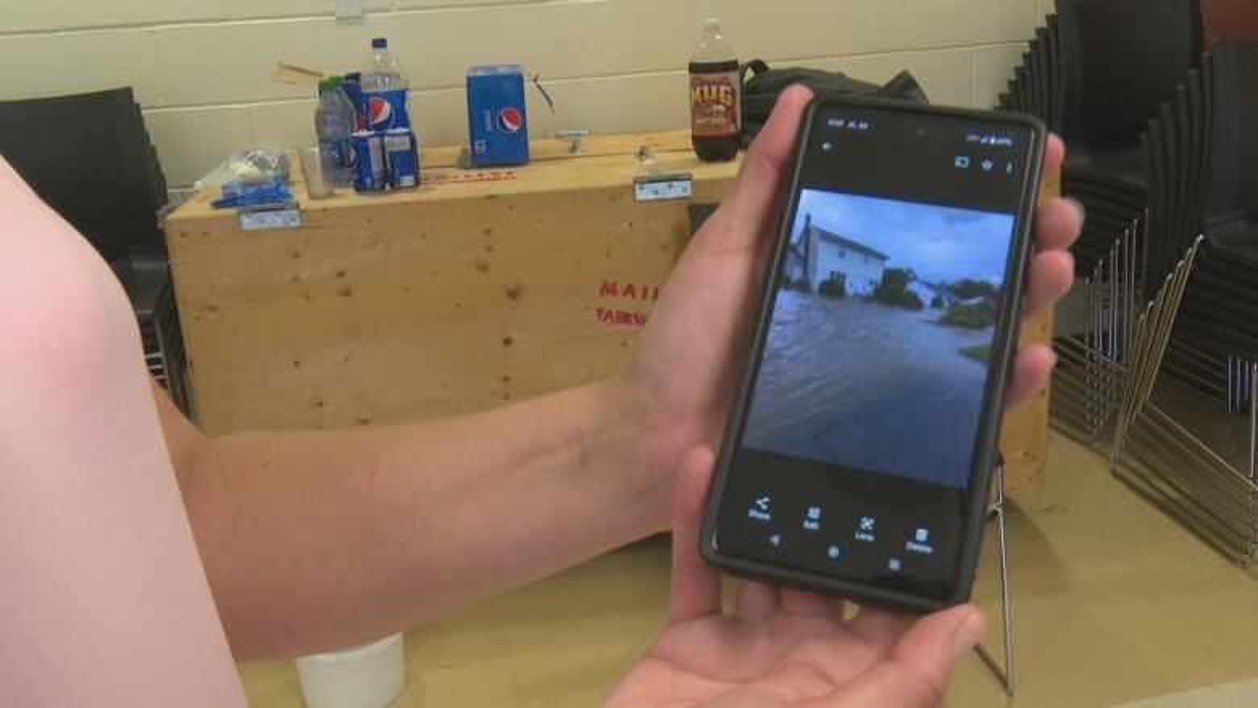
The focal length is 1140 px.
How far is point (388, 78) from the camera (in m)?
2.03
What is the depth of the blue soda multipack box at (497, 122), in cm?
215.6
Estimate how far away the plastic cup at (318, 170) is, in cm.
195.7
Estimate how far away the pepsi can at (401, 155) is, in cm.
196.4
